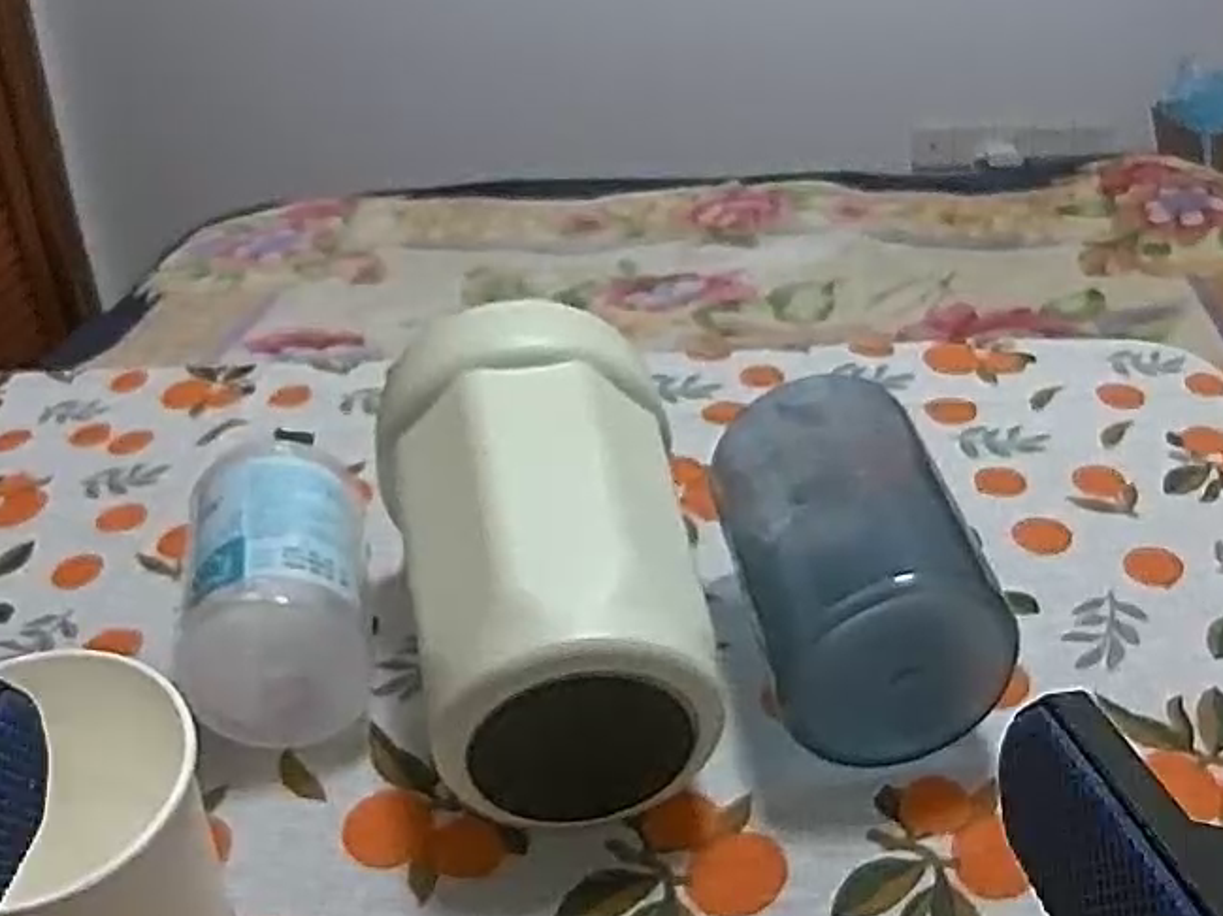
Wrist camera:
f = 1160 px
1. To centre the blue tumbler, which direction would be productive to pan, right or left?
right
2. To get rid of the part of the floral cover seen at (1144,244) with a single half-width crop, which side should I cut away, right or left?
right
3. To push the blue tumbler off the nearer of the photo's left and right edges, which side of it do I poke, right or left?
left
